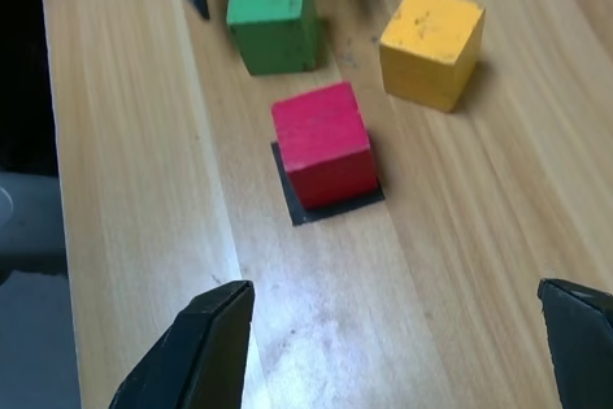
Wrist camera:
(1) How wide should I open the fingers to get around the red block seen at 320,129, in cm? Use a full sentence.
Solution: A grasp on the red block seen at 320,129 requires a jaw opening of about 4.0 cm.
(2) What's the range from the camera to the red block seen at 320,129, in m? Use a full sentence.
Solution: Measured from the camera, the red block seen at 320,129 is 0.233 m away.
